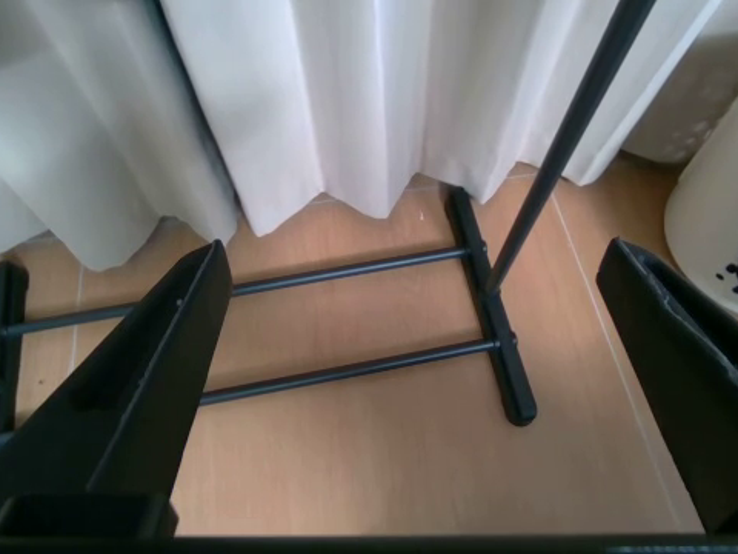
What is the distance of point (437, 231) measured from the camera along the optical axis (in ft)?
2.868

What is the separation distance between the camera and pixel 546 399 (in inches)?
29.52

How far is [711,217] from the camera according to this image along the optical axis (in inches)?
28.07

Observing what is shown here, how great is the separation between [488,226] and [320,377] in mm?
390

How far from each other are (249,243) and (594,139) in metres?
0.590

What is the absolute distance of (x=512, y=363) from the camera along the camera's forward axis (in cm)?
74.4

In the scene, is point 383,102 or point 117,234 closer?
point 383,102

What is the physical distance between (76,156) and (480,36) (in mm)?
527

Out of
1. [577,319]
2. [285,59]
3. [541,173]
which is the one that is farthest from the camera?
[577,319]

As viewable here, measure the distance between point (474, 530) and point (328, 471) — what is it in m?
0.215

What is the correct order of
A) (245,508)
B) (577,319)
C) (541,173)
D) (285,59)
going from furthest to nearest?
1. (577,319)
2. (245,508)
3. (285,59)
4. (541,173)

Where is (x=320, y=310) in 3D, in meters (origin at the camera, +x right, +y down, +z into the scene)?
(-0.077, 0.053, 0.812)

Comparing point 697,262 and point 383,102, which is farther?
point 697,262

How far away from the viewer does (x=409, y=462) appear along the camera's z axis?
712mm

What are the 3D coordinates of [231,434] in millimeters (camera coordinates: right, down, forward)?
(-199, 229, 731)

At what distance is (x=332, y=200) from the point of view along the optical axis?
0.897 meters

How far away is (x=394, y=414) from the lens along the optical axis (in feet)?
2.432

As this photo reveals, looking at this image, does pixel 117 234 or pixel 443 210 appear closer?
pixel 117 234

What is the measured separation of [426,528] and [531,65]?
24.33 inches

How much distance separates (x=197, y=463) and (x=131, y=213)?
387mm

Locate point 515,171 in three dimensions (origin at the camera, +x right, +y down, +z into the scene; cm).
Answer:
(27.1, -19.4, 91.7)

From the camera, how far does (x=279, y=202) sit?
2.578ft

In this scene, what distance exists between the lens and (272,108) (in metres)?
0.635
